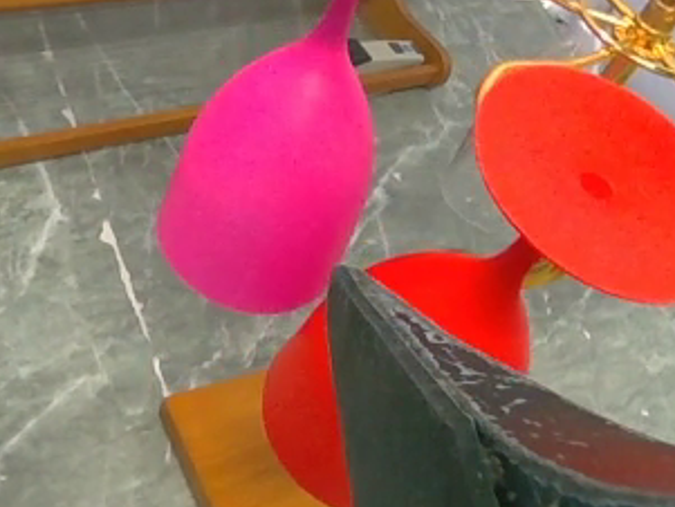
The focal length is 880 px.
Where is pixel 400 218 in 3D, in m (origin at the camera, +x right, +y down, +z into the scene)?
(0.047, -0.028, 0.713)

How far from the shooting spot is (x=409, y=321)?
126 millimetres

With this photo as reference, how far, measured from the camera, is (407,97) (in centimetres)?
82.5

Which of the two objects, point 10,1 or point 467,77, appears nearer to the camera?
point 10,1

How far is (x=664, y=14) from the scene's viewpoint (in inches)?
13.26

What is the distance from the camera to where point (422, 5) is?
3.102ft

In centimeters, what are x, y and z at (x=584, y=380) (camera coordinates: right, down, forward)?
(17.2, 8.9, 67.4)

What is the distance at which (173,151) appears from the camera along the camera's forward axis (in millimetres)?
667

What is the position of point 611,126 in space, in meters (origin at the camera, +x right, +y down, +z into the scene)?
(0.075, -0.036, 0.258)

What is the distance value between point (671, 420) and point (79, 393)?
1.384 ft

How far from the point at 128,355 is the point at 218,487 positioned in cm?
10.5

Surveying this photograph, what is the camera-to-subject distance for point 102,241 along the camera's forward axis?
586 millimetres

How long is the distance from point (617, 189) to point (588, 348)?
18.61 inches

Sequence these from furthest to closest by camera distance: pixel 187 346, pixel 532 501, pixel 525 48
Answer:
1. pixel 525 48
2. pixel 187 346
3. pixel 532 501

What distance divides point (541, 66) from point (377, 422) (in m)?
0.17

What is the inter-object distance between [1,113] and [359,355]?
569mm

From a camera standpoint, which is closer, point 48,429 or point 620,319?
point 48,429

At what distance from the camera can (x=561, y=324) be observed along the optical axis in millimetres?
702

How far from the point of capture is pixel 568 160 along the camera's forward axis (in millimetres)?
246

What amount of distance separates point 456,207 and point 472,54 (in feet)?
0.79

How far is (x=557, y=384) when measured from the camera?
66.0cm

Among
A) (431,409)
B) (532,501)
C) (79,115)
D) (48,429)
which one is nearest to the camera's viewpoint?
(532,501)

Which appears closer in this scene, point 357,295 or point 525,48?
point 357,295
